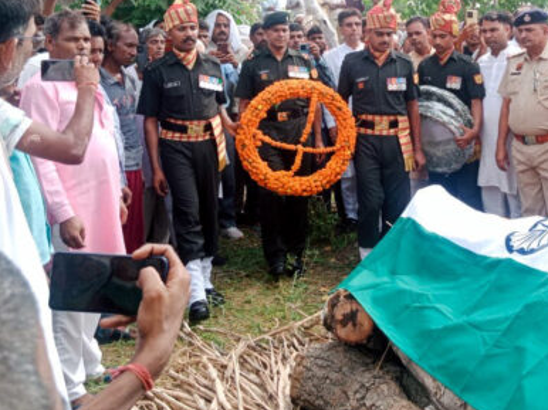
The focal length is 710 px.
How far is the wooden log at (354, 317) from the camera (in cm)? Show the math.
Edge pixels: (332, 293), (380, 351)
True size: about 33.9 cm
Size in the image = sqrt((380 - 332)^2 + (351 - 293)^2) = 75 px
Distance = focal length * true size / size in the image = 710 * 33.9 / 75 = 320.9 cm
